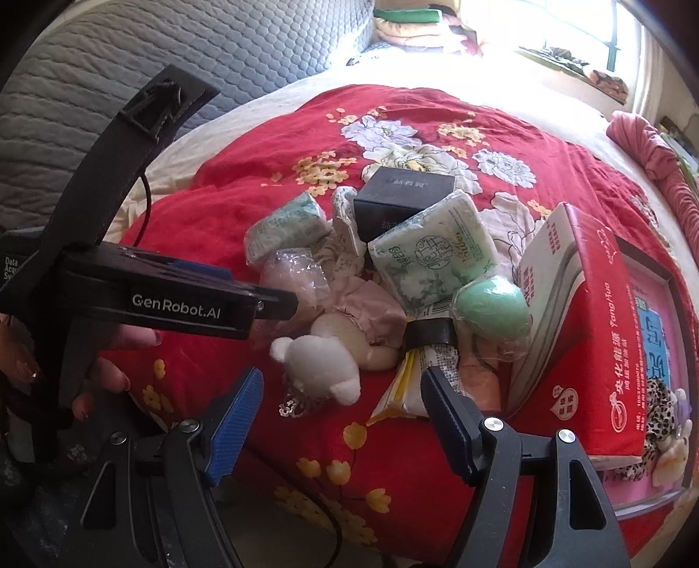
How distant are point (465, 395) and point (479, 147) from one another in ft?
1.321

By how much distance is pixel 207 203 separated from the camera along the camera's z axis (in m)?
0.291

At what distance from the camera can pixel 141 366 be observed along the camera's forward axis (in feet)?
0.625

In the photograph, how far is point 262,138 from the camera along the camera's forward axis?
383mm

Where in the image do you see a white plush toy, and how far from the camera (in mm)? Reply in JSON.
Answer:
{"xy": [323, 372], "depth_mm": 150}

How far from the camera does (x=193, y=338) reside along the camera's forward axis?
0.655 feet

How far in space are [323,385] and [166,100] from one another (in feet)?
0.532

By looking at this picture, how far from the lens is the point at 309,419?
162 mm

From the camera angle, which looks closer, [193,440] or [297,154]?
[193,440]

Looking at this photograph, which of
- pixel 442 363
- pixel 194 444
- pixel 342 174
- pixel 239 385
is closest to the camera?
pixel 194 444

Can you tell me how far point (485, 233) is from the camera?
15.0 centimetres

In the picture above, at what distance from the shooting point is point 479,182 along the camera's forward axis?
284 millimetres

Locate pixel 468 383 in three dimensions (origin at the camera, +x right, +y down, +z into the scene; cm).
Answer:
(8.0, 5.4, 15.5)

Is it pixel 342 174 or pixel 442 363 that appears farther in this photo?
pixel 342 174

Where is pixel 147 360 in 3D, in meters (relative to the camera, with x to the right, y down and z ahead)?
(-0.177, 0.055, 0.191)

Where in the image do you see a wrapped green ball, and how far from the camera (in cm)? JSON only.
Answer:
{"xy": [491, 313], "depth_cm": 14.2}

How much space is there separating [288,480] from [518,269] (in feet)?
0.821

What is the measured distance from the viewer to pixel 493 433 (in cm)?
6.7

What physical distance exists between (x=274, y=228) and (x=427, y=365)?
16.3cm
